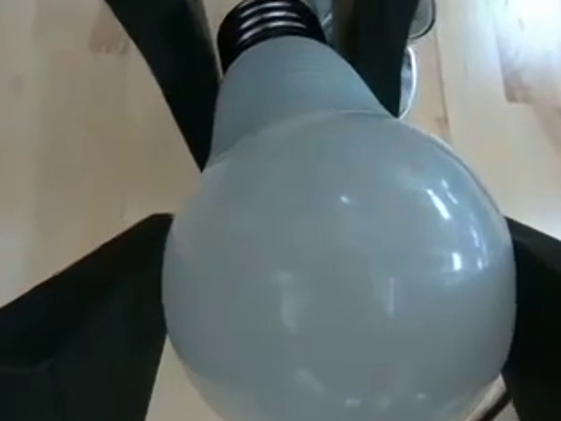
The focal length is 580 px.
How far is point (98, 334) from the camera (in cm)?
6.8
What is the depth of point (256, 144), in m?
0.087
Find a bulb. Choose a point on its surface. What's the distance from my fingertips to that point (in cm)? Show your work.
Where the fingertips would meet: pixel (339, 234), depth: about 10.9 cm
Bulb: pixel (339, 263), depth: about 7.7 cm
Forward = object depth - fingertip depth = 7.7 - 10.9 = -3.2 cm
Right of the fingertips: about -0.3 cm
Down from the fingertips: about -0.2 cm
Total distance = sqrt(forward^2 + right^2 + down^2) = sqrt((-3.2)^2 + (-0.3)^2 + (-0.2)^2) = 3.2 cm
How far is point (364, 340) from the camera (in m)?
0.076
